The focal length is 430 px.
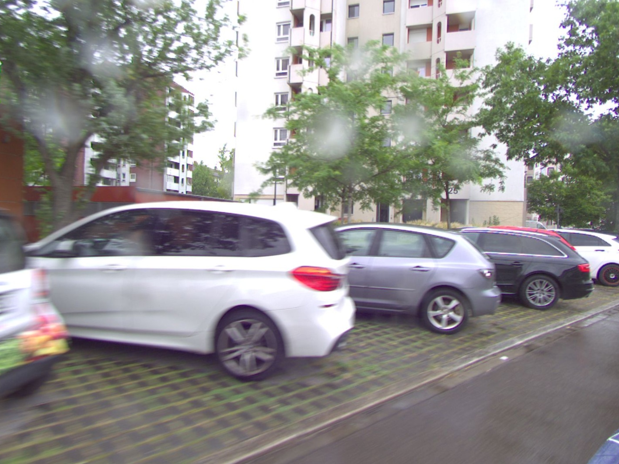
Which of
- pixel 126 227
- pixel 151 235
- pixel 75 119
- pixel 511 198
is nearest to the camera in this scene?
pixel 151 235

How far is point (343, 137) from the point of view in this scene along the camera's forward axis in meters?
13.6

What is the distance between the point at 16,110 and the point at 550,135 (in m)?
16.7

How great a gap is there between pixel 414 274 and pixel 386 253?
5.08 ft

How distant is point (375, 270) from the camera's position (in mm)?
6370

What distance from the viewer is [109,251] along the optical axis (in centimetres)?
427

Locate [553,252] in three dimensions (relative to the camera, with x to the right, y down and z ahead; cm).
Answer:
(448, 37, 847)

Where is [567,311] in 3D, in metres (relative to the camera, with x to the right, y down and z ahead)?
(4.61, 1.37, 8.27)

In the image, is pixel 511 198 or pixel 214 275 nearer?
pixel 214 275

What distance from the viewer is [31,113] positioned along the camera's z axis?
26.9 feet

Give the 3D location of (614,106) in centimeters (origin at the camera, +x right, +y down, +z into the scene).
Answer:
(1260, -505, 1911)

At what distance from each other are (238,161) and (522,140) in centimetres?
2204

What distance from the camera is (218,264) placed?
4080mm

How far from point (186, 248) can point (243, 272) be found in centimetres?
64

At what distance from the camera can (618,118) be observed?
17.5m

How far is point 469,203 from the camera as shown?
32.6 m

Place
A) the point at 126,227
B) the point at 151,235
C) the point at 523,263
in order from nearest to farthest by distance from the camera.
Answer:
the point at 151,235
the point at 126,227
the point at 523,263

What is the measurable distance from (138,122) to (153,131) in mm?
486

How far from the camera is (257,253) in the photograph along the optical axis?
4.12m

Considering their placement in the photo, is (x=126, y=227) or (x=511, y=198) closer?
(x=126, y=227)

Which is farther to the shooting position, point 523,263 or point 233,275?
point 523,263

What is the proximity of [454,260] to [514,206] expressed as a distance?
3034 centimetres

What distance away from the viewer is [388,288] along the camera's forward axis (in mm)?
6306
